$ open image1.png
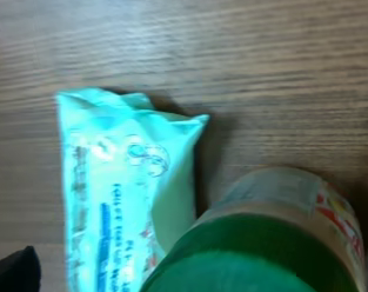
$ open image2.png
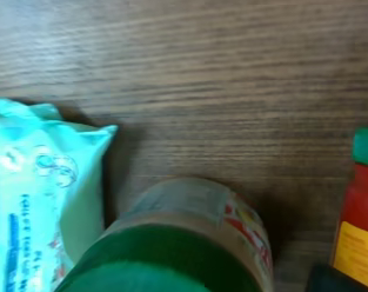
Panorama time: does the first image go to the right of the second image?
no
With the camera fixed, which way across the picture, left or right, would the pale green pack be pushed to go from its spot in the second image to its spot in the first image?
right
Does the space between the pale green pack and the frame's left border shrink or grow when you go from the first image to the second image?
shrink
